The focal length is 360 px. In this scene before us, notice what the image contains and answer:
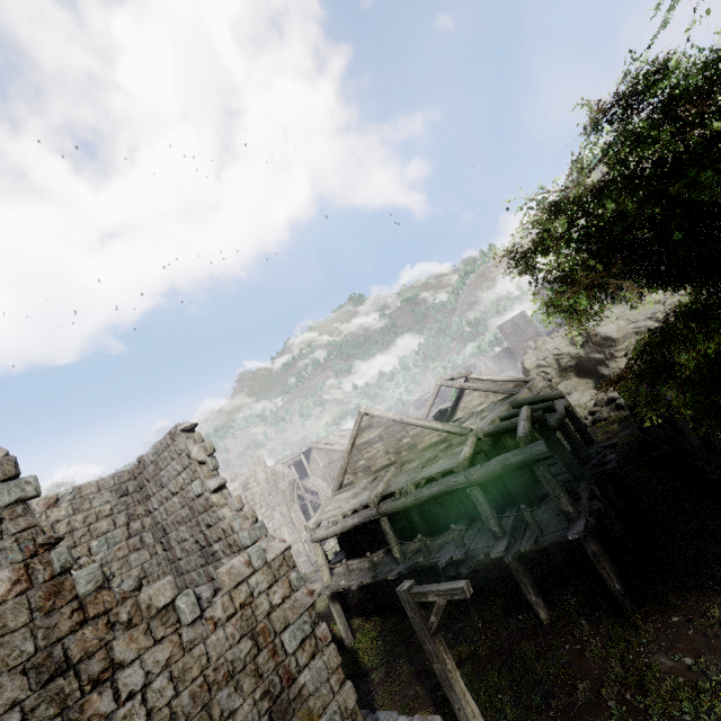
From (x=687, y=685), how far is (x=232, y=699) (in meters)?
8.99

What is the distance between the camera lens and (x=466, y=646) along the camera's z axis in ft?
39.2

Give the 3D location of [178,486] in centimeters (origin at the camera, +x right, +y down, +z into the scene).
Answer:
(-511, 353, 1012)

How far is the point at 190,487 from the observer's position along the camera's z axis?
31.9ft

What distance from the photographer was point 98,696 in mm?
5160

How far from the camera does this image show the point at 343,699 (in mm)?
7355

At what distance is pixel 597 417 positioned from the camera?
25375 mm

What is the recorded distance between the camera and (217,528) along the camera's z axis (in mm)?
9188

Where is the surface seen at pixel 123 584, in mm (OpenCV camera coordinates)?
(-4011, 3782, 6098)

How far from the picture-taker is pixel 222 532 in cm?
909

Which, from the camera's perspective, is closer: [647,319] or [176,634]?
[176,634]

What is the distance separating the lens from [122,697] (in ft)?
17.4

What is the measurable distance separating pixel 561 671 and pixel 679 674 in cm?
266

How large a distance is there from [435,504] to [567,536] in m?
5.87

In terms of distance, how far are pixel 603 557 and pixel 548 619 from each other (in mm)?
2821

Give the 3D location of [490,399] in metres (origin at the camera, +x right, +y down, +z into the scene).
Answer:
(10.02, 2.99, 27.77)

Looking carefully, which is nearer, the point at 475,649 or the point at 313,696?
the point at 313,696

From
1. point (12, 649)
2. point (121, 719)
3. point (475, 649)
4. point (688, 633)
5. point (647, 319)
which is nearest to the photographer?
point (12, 649)

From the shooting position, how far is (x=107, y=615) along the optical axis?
5641 millimetres

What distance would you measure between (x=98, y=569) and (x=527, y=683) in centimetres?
1068

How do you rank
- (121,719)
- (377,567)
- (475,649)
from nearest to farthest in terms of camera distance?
(121,719), (475,649), (377,567)

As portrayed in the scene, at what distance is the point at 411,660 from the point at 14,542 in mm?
13243

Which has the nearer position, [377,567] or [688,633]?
[688,633]
